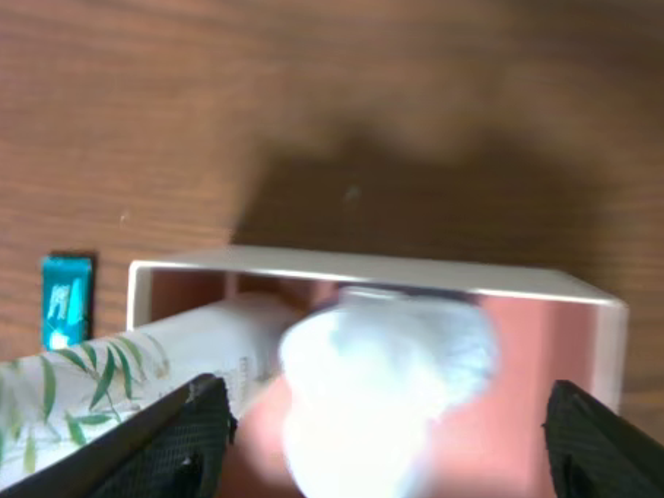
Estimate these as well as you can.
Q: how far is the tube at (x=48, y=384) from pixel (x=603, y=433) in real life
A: Straight line: 0.108 meters.
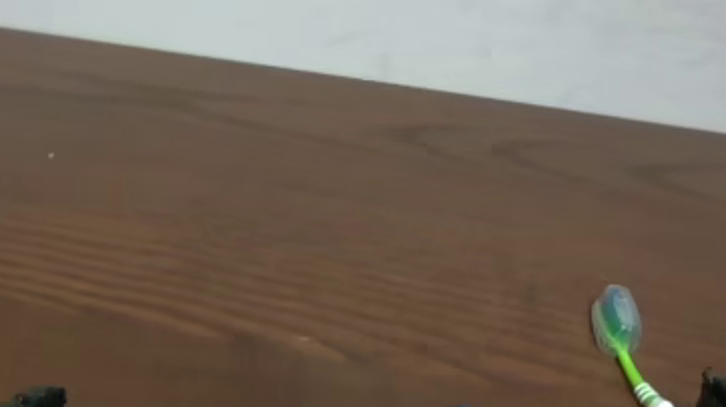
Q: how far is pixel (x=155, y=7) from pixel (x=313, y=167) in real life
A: Straight line: 0.263 meters.
